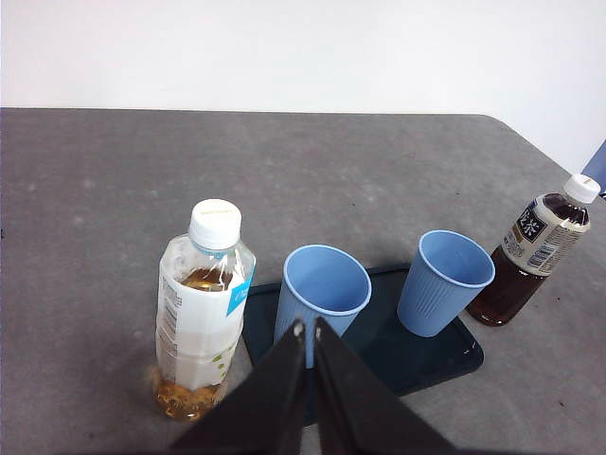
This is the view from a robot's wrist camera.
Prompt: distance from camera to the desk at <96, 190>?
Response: around 0.564 meters

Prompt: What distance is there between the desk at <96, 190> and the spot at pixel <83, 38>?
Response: around 0.239 meters

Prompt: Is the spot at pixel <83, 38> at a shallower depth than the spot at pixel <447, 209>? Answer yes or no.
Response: yes

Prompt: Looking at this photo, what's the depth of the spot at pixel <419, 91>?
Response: around 0.985 meters

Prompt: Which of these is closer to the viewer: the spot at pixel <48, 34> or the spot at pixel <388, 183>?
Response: the spot at pixel <48, 34>

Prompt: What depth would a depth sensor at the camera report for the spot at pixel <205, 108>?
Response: around 0.786 meters

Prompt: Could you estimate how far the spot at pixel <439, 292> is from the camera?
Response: around 0.453 meters

